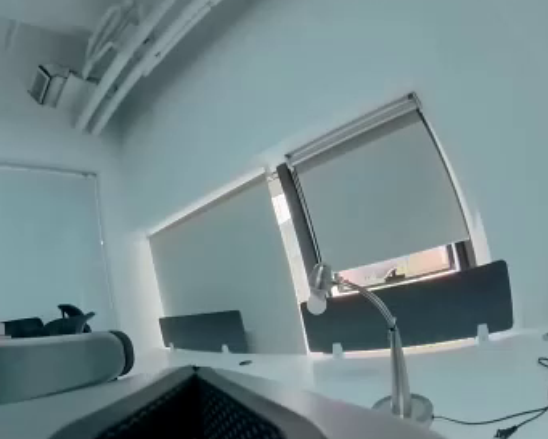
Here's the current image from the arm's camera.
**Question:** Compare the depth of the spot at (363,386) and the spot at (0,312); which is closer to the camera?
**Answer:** The spot at (363,386).

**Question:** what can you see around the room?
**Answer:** window blinds, dark desk dividers, a desk lamp, a cord, ceiling pipes

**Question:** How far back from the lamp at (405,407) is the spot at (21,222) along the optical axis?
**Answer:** 0.71 meters.

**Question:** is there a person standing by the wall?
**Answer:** no, nobody's there

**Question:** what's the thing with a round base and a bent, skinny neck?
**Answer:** it's a desk lamp.

